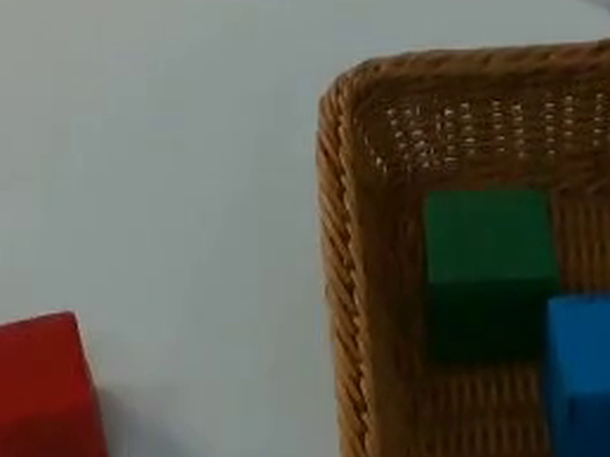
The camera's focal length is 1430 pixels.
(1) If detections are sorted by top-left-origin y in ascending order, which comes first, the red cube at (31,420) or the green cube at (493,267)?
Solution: The green cube.
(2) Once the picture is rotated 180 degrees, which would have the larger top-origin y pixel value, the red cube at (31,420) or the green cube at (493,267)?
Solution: The green cube.
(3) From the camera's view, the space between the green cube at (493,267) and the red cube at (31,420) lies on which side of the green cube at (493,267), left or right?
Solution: Left.
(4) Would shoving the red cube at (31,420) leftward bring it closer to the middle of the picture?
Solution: No.
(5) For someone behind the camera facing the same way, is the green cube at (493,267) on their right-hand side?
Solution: Yes.
